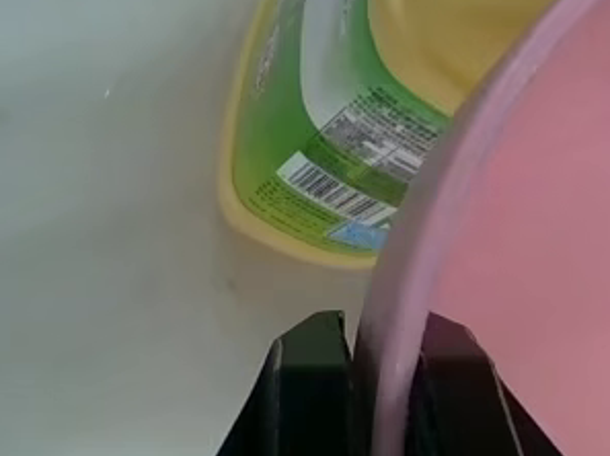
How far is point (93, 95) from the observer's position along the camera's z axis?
272 mm

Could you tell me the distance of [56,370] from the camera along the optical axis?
0.829ft

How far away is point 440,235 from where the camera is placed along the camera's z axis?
0.073 m

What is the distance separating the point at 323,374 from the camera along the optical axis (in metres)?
0.071

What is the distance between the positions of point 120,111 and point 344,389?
0.219 meters

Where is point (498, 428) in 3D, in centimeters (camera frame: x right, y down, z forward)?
(1.7, 1.7, 6.8)

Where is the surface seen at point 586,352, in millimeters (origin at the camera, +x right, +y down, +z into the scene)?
(45, 20, 128)

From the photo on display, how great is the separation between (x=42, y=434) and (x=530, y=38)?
8.51 inches

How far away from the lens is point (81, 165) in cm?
26.8

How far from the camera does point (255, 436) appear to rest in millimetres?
70

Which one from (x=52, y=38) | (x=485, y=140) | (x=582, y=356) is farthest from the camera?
(x=52, y=38)

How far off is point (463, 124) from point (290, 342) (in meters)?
0.026

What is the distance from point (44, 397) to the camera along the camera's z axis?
0.820 feet

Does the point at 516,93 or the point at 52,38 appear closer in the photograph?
the point at 516,93

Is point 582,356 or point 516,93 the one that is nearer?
point 516,93

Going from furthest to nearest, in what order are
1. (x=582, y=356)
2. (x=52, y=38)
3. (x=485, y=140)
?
(x=52, y=38), (x=582, y=356), (x=485, y=140)

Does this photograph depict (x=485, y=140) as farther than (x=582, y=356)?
No

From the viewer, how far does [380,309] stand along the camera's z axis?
7.6 cm

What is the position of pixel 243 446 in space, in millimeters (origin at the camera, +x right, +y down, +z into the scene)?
(-5, 19, 69)

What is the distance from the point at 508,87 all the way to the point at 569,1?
0.010 meters

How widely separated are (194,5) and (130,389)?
13.2cm

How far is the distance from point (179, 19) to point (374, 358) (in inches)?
9.03

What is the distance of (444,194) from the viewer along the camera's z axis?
0.074m
